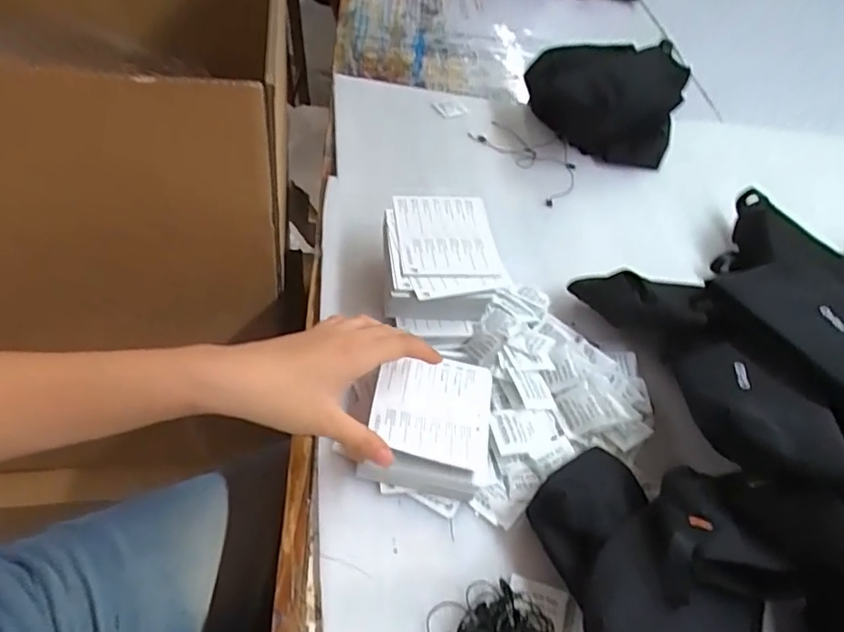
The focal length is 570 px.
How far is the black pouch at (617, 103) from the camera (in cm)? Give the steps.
Opposite edges: (523, 75), (691, 74)
Physical size ≈ 23.1 cm
Size in pixels = sqrt((691 - 523)^2 + (75 - 74)^2) = 168 px
Depth = focal length * physical size / size in pixels = 570 * 23.1 / 168 = 78.4 cm
